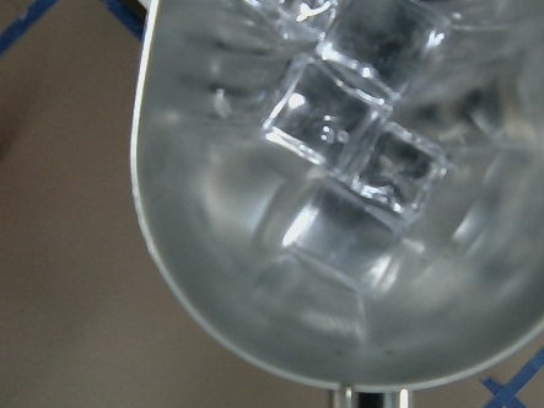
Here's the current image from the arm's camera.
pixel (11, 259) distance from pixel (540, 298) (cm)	32.5
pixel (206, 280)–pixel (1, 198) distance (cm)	25.8
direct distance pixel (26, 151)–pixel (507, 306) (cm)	31.3
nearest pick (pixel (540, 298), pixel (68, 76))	pixel (540, 298)
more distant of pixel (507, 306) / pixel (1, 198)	pixel (1, 198)
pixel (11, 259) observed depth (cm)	37.2
